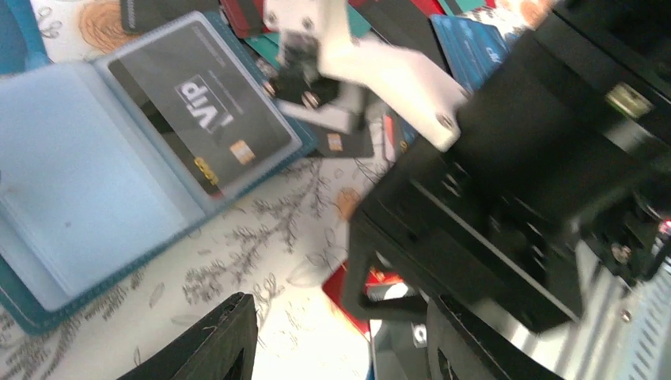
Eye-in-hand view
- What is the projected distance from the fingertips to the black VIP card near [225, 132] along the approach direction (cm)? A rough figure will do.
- It's 10 cm.
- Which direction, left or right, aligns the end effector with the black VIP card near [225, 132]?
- Left.
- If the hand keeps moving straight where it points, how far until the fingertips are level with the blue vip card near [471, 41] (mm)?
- About 259 mm.
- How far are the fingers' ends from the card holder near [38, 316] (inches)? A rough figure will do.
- The gap is 5 in.
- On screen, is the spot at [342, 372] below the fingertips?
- Yes.
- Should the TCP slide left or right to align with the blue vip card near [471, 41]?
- Going by the photo, right.
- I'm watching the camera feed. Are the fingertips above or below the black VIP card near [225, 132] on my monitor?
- In the picture, the fingertips are below the black VIP card near [225, 132].
